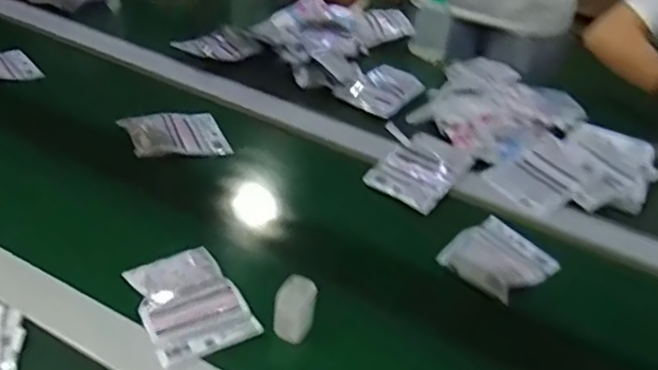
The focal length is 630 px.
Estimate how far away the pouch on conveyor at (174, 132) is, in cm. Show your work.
Opposite edges: (115, 122), (233, 152)
True size ≈ 16.7 cm
Size in pixels = √((233 - 115)² + (152 - 122)²) = 122 px
Depth = focal length · true size / size in pixels = 630 · 16.7 / 122 = 86.2 cm
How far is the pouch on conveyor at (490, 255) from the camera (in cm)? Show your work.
Opposite edges: (459, 232), (535, 285)
True size ≈ 10.8 cm
Size in pixels = √((535 - 459)² + (285 - 232)²) = 93 px
Depth = focal length · true size / size in pixels = 630 · 10.8 / 93 = 73.2 cm
